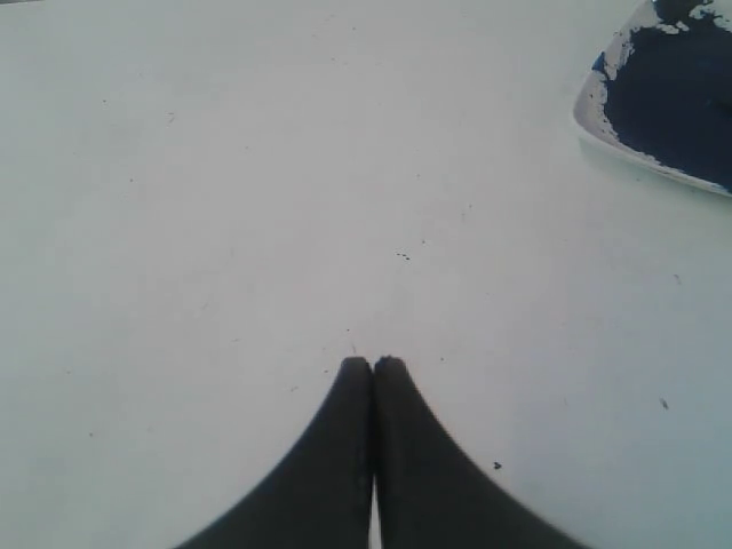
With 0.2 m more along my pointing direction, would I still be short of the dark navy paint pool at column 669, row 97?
yes
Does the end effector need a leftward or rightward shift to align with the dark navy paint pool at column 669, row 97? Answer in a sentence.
Aligning the TCP with the dark navy paint pool at column 669, row 97 requires a shift to the right.
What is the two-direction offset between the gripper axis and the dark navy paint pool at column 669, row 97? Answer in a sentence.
To center the dark navy paint pool at column 669, row 97 on the tool axis, the gripper moves 0.208 m right and 0.032 m up.
